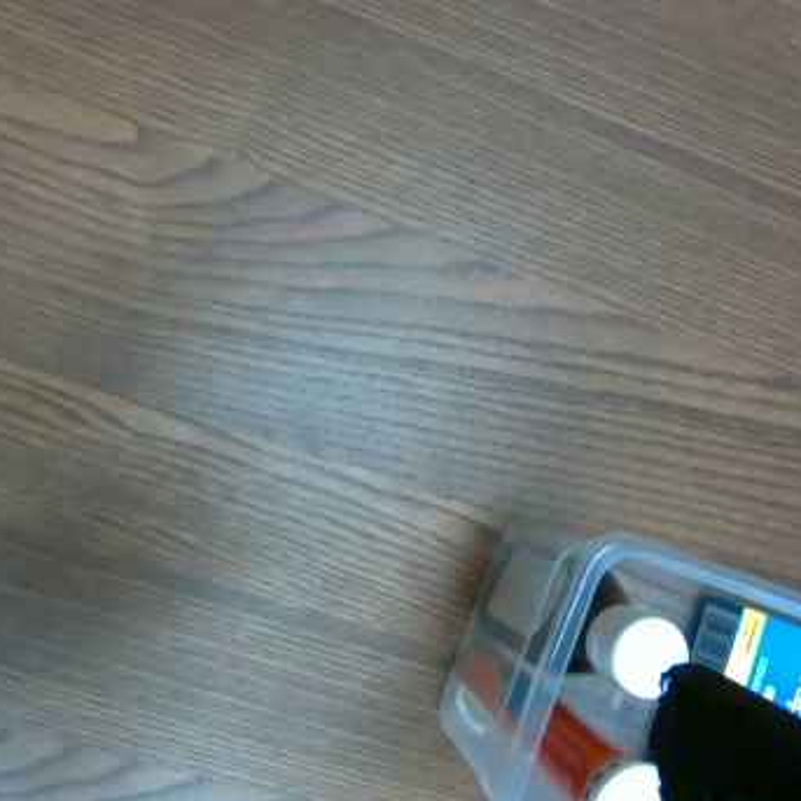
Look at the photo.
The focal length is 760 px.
<question>Tell me whether the white cap at (638, 643) is left or right of the end effector.</question>
<answer>Right</answer>
<question>Relative to the TCP, is the container at (528, 645) off to the right?</question>
<answer>Yes</answer>
<question>find the forward offset of the container at (528, 645) from the fingertips along the gripper's axis
Don't use digits.</question>
<answer>Seven inches</answer>
<question>Would a 2.5 inches advance of the TCP along its approach vector fall short of the white cap at (638, 643)?</question>
<answer>Yes</answer>
